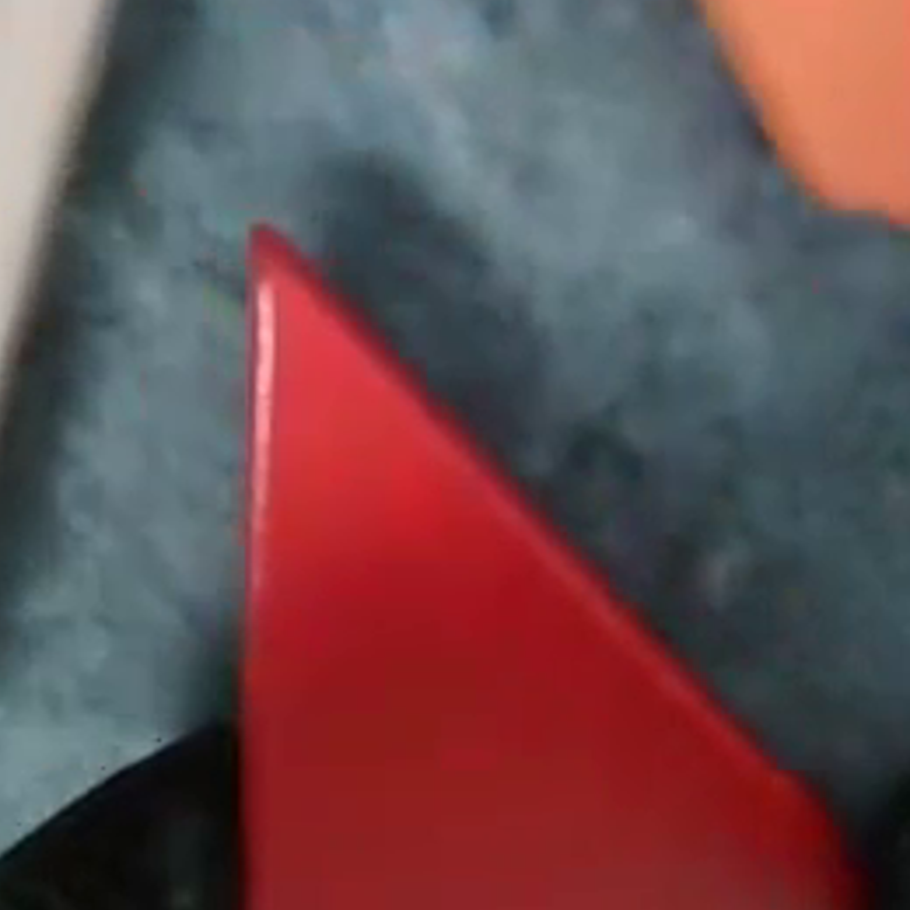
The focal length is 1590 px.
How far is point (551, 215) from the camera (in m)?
0.105
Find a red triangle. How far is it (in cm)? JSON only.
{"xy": [537, 880], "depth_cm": 11.6}
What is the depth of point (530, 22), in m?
0.100
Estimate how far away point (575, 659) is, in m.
0.108
